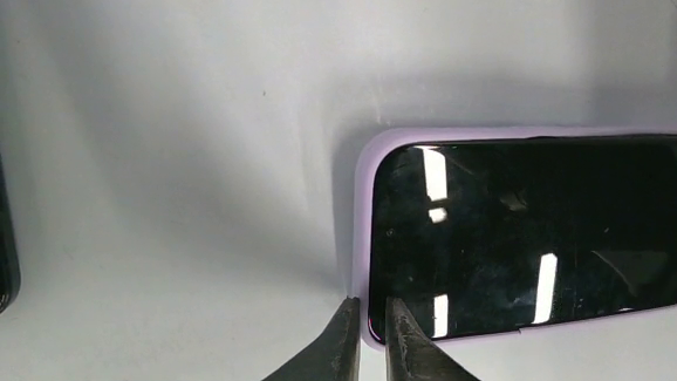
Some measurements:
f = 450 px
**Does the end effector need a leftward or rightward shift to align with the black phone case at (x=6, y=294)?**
Left.

